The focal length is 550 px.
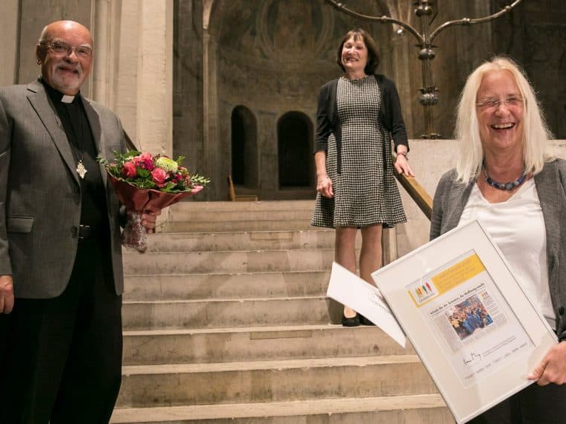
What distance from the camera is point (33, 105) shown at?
1.92 metres

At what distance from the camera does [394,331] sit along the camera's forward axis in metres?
1.30

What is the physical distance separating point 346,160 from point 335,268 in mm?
2089

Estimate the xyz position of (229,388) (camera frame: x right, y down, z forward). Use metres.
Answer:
(-0.30, 0.98, 3.05)

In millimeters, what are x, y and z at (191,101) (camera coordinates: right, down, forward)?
(-2084, -2532, 12462)

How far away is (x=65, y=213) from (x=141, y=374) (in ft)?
4.72

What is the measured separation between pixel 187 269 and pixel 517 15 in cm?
989

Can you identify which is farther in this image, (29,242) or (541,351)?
(29,242)

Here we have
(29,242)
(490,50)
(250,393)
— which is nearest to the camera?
(29,242)

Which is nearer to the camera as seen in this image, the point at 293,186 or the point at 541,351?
the point at 541,351

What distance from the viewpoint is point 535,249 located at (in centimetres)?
138

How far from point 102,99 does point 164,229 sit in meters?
1.47

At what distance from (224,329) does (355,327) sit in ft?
2.84

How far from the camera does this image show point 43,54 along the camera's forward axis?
1.98 meters

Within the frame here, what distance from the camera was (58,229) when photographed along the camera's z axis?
185 cm

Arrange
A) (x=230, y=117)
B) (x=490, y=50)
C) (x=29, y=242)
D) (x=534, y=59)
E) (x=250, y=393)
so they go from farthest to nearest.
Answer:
(x=230, y=117), (x=534, y=59), (x=490, y=50), (x=250, y=393), (x=29, y=242)

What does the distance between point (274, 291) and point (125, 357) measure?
1.23 meters

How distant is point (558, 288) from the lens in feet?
4.39

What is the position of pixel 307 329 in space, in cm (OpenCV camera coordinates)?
(16, 74, 345)

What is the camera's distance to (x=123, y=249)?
4826 millimetres

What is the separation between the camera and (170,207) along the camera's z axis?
19.6 feet

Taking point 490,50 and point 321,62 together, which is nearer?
point 490,50

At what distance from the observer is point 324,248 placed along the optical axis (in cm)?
465
